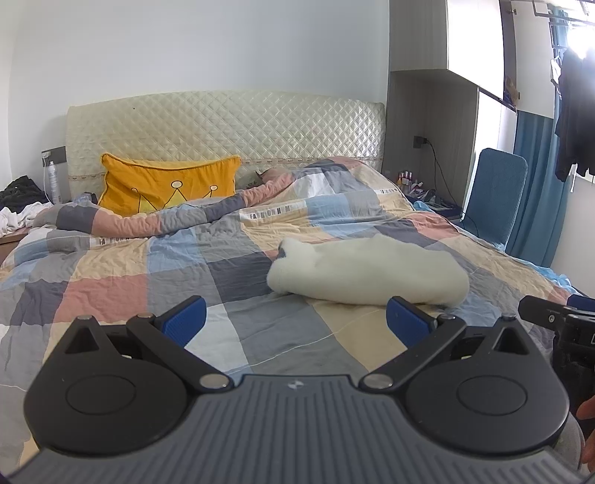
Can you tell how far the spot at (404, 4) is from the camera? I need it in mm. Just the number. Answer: 1248
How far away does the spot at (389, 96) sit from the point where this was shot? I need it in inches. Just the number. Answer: 64.3
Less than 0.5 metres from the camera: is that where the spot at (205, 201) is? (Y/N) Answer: N.
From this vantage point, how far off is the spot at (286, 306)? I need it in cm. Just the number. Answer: 58.3
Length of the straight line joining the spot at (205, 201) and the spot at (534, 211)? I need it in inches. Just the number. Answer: 96.5
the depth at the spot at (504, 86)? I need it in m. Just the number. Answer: 1.505
